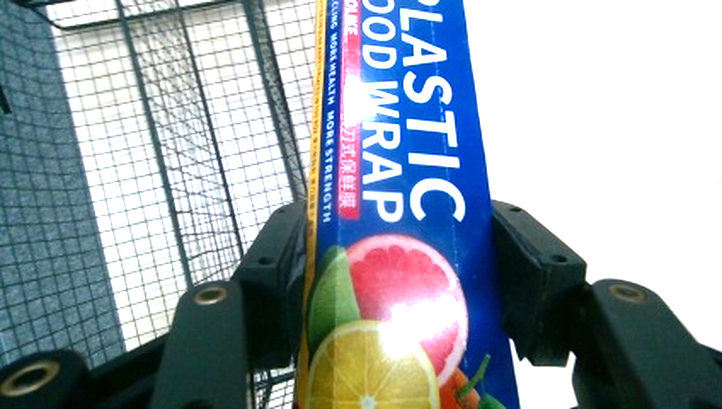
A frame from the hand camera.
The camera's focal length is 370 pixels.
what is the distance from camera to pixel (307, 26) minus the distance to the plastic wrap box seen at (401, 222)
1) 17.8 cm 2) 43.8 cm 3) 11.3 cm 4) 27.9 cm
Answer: 4
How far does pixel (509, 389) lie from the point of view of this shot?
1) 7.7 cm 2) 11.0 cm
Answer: 1
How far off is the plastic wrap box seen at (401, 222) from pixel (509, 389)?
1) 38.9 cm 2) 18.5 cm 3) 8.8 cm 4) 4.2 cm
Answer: 4
